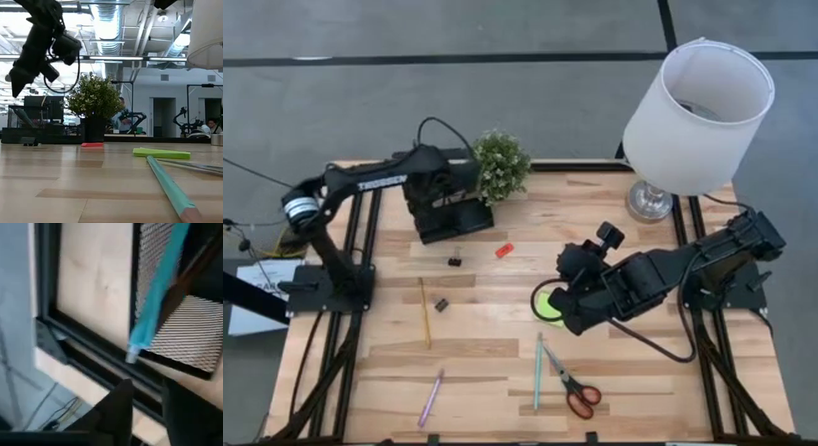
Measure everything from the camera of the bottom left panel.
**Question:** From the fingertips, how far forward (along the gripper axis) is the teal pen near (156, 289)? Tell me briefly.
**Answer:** The teal pen near (156, 289) is 0.029 metres ahead.

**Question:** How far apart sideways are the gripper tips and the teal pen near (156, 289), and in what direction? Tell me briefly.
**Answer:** Looks like 0.005 metres right.

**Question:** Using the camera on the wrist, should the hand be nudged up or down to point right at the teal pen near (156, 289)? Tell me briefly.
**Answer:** Up.

